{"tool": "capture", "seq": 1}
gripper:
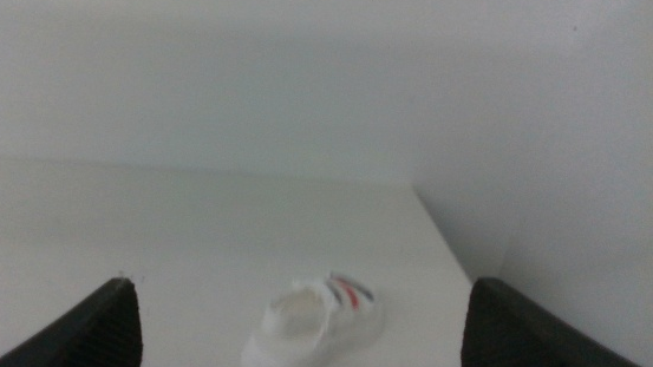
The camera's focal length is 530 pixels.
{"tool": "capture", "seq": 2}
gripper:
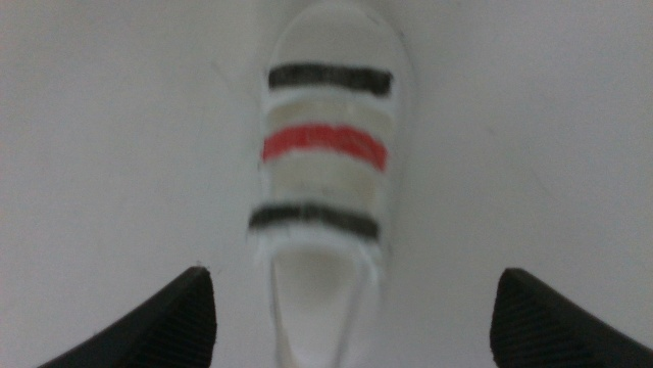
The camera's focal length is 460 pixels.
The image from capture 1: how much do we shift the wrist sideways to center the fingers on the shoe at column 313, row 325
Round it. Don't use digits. Right: one inch
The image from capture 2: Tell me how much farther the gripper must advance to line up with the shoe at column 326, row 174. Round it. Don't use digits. Two inches
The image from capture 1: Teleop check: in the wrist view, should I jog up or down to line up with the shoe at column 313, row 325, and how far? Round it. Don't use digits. Down: seven inches
